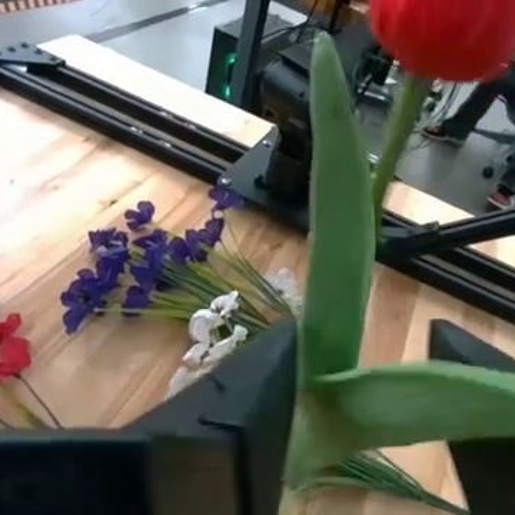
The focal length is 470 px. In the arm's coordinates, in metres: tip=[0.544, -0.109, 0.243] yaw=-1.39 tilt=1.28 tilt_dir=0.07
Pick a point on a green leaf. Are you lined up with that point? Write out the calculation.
Green leaf: pixel (465, 405)
Going straight down, the gripper lands: below the picture
Offset right in the picture ≈ 0.008 m
Offset up in the picture ≈ -0.027 m, after correcting for the viewing angle (in raw pixels, the point is above the landing spot)
Picture right, in the arm's axes = (cos(yaw), sin(yaw)) = (cos(-1.39), sin(-1.39)) = (0.180, -0.984)
Picture up, in the arm's axes = (-sin(yaw), cos(yaw)) = (0.984, 0.180)
Move = offset right · picture right + offset up · picture up = 0.008 · (0.180, -0.984) + (-0.027) · (0.984, 0.180) = (-0.025, -0.013) m
Target = tip + move = (0.544, -0.109) + (-0.025, -0.013) = (0.519, -0.122) m
Distance to move = √((-0.025)² + (-0.013)²) = 0.028 m
Lined up (within 0.02 m)? 0.028 ≥ 0.02, so no
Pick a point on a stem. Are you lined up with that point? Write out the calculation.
Stem: pixel (20, 378)
Going straight down, the gripper lands: below the picture
Offset right in the picture ≈ -0.150 m
Offset up in the picture ≈ 0.118 m
Picture right, in the arm's axes = (cos(yaw), sin(yaw)) = (cos(-1.39), sin(-1.39)) = (0.180, -0.984)
Picture up, in the arm's axes = (-sin(yaw), cos(yaw)) = (0.984, 0.180)
Move = offset right · picture right + offset up · picture up = -0.150 · (0.180, -0.984) + 0.118 · (0.984, 0.180) = (0.089, 0.169) m
Target = tip + move = (0.544, -0.109) + (0.089, 0.169) = (0.633, 0.060) m
Distance to move = √(0.089² + 0.169²) = 0.191 m
Lined up (within 0.02 m)? 0.191 ≥ 0.02, so no
